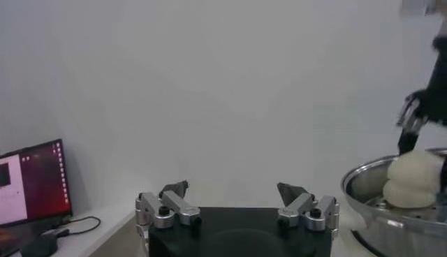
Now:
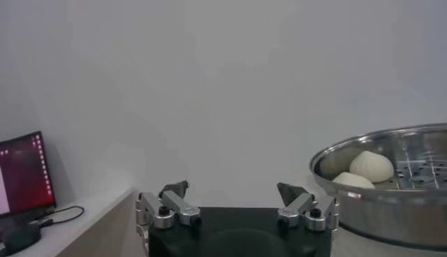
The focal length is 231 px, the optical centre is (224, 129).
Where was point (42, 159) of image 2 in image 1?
[61, 167]
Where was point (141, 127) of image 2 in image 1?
[160, 138]
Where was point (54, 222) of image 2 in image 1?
[70, 233]
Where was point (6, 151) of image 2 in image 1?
[27, 158]
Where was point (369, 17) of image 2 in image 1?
[401, 30]
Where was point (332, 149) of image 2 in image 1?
[364, 168]
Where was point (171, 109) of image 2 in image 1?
[191, 120]
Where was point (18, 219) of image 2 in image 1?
[35, 227]
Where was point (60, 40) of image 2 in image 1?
[85, 51]
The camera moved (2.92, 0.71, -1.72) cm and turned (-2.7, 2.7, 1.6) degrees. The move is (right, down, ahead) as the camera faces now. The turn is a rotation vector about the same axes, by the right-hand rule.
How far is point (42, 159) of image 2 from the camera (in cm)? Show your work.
Match in image 1: (61, 167)
Lens distortion: small
Without the rotation = (61, 167) rotated by (2.7, -2.7, -1.6) degrees = (46, 162)
Shift in x = 46 − 42 = 4 px, too small to triangulate
Estimated depth ≈ 73.9 cm
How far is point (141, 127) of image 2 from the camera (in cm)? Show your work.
Match in image 1: (160, 138)
Lens distortion: small
Without the rotation = (160, 138) rotated by (2.7, -2.7, -1.6) degrees = (148, 129)
Shift in x = 148 − 141 = 7 px, too small to triangulate
Estimated depth ≈ 72.3 cm
